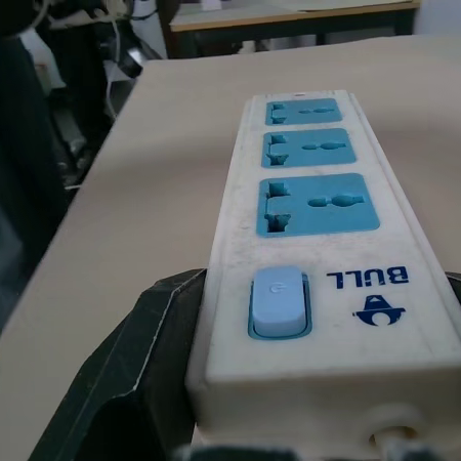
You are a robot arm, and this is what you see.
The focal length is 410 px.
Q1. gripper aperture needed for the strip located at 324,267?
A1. 58 mm

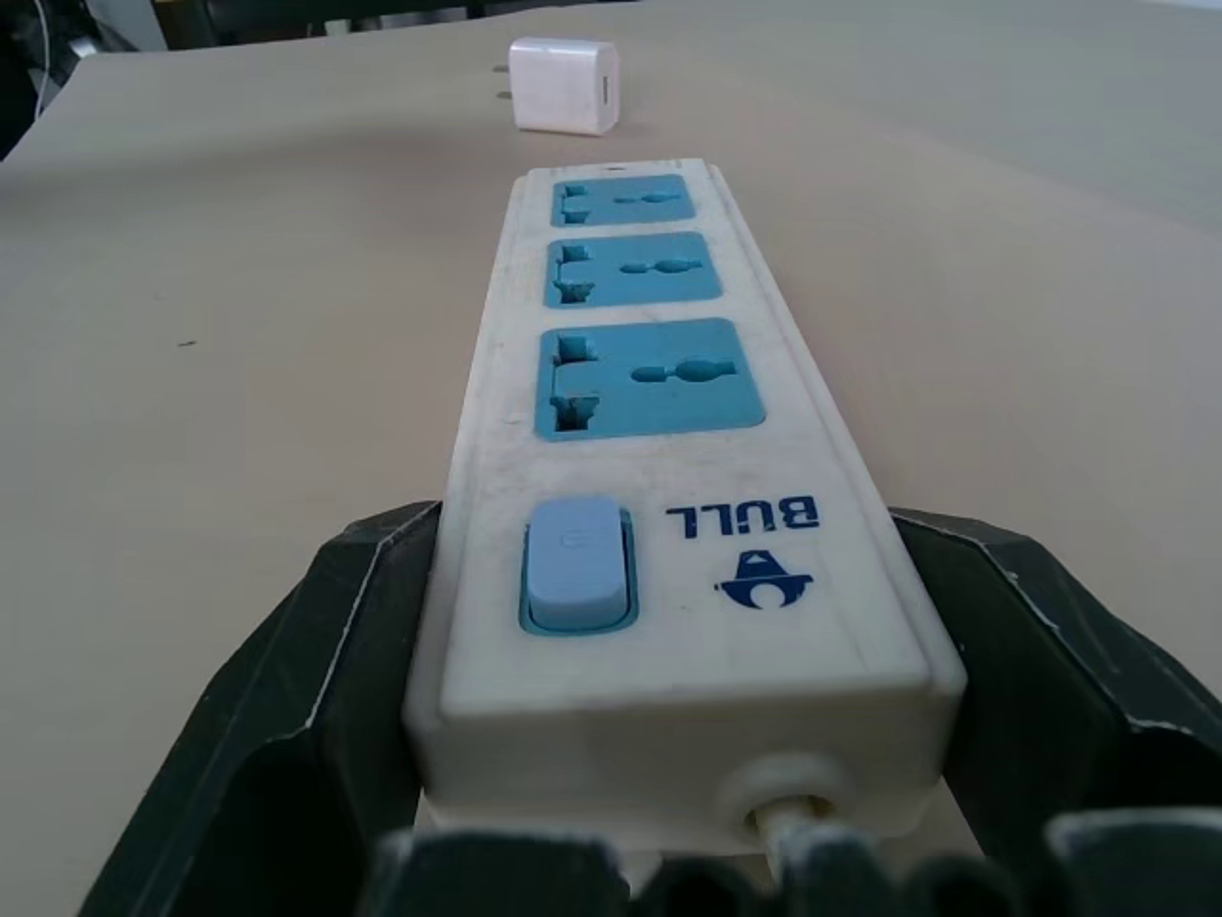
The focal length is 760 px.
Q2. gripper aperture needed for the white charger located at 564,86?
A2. 51 mm

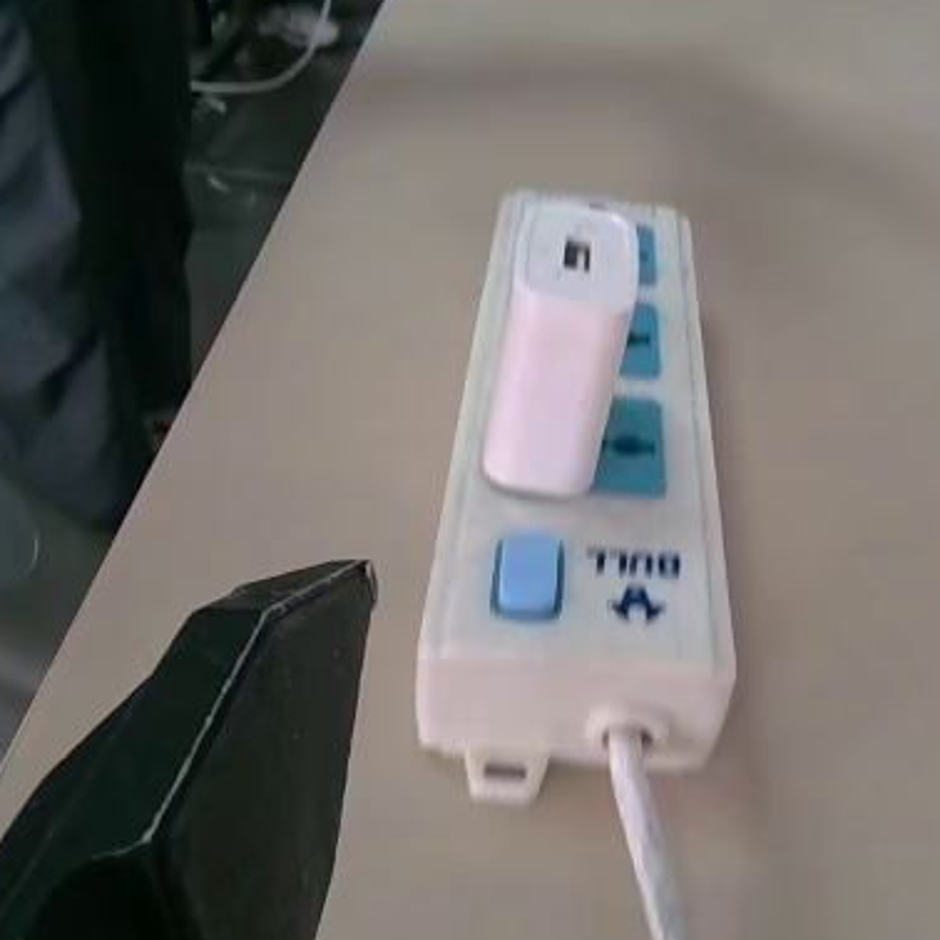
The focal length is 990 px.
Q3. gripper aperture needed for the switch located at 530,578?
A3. 13 mm

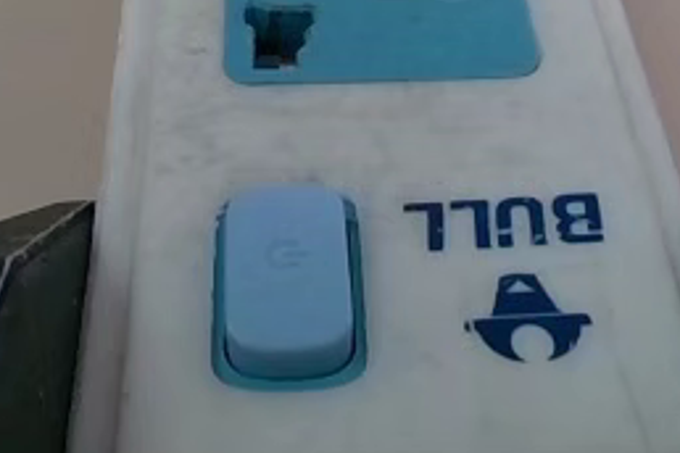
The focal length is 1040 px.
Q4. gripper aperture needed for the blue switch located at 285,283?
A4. 12 mm

